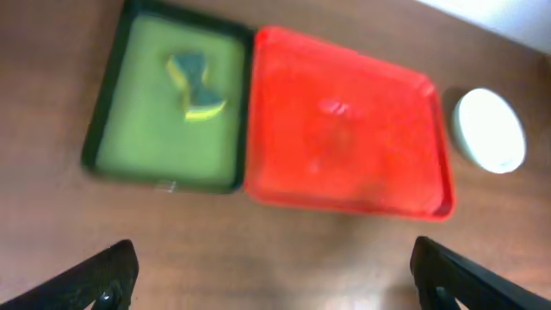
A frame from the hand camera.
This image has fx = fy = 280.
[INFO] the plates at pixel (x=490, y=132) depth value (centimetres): 62.8
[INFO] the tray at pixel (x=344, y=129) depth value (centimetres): 49.0
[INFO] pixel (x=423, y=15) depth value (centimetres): 68.1
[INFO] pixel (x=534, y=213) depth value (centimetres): 61.4
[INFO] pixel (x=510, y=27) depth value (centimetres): 77.5
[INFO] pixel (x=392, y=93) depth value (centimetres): 56.0
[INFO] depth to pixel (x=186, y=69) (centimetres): 39.6
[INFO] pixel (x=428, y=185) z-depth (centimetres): 52.3
